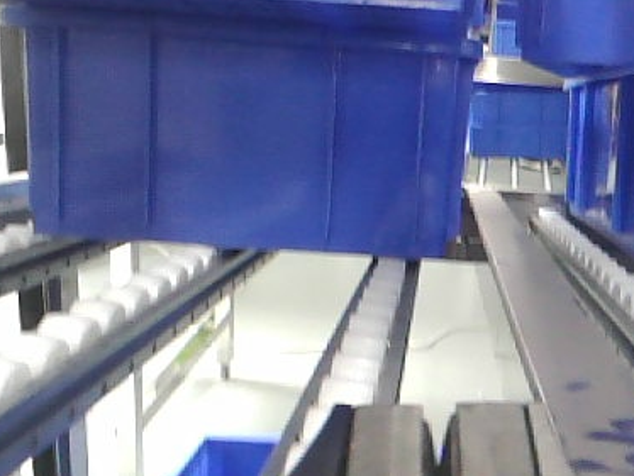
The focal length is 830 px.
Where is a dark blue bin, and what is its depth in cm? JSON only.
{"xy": [226, 132], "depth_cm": 62.7}
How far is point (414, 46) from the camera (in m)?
0.600
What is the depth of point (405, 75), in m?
0.614
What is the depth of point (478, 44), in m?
0.639
